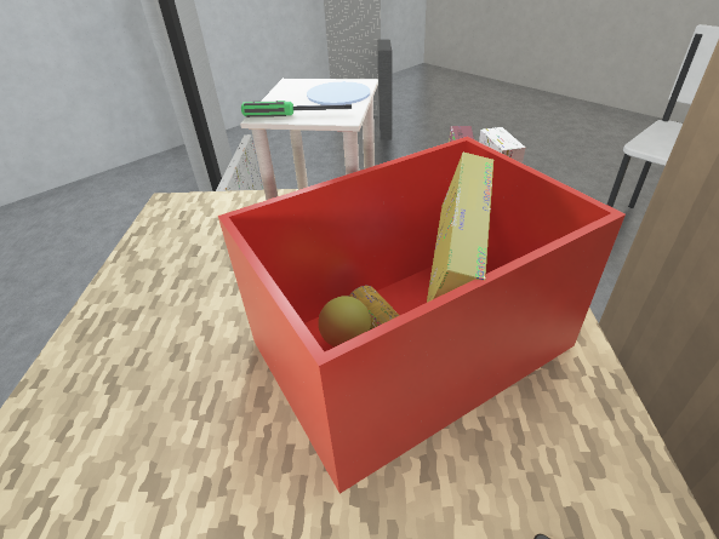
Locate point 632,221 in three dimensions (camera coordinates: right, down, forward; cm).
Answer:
(136.3, -24.2, 221.8)

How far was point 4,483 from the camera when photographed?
0.519m

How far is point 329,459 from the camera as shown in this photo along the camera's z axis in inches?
18.46

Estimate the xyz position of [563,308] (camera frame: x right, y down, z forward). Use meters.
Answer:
(0.246, 0.047, 0.539)

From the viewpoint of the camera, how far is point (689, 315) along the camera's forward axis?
36.21 inches

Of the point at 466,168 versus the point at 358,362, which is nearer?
the point at 358,362

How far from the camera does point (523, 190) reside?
1.956 feet

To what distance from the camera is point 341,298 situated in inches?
23.44

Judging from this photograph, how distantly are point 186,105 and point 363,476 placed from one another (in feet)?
7.237

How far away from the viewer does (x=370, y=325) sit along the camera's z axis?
1.980 ft

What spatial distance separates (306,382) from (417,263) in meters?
0.379

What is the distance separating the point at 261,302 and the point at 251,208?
122mm

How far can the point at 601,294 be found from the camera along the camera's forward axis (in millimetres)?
1826

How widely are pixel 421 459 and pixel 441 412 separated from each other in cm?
5.9

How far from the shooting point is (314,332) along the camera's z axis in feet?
2.201

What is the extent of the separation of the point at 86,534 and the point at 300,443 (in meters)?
0.231

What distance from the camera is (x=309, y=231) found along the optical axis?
1.958 ft

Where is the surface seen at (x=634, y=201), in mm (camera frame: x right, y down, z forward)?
(1414, -349, 2281)

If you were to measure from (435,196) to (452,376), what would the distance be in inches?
12.06
